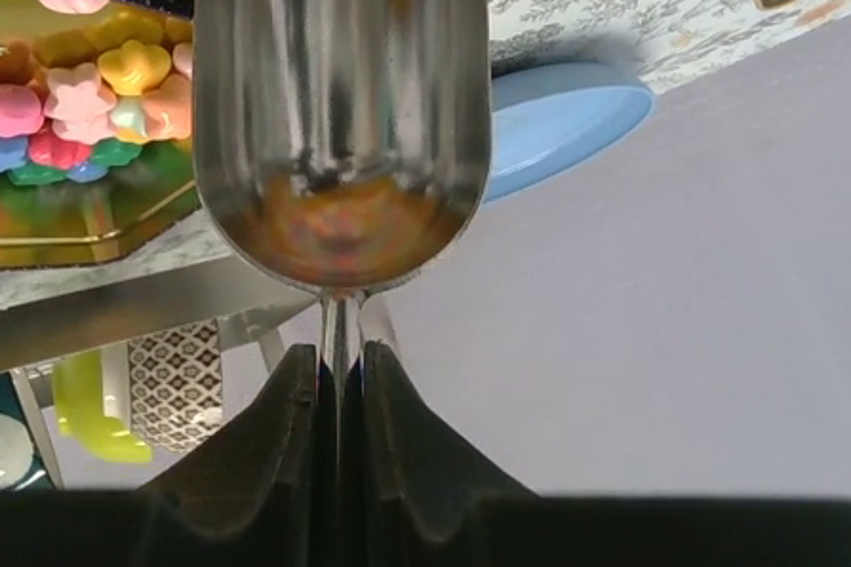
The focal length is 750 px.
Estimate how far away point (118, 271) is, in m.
0.39
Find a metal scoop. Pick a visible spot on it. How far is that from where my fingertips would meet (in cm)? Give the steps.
Where the fingertips would meet: pixel (342, 342), depth ≈ 14.9 cm
Metal scoop: pixel (341, 124), depth ≈ 11.9 cm
Forward = object depth − fingertip depth = 11.9 − 14.9 = -3.0 cm
Right of the fingertips ≈ 0.0 cm
Down from the fingertips ≈ -3.8 cm
Total distance = √(forward² + right² + down²) = √((-3.0)² + 0.0² + (-3.8)²) = 4.8 cm
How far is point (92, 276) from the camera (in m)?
0.39
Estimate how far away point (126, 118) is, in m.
0.27
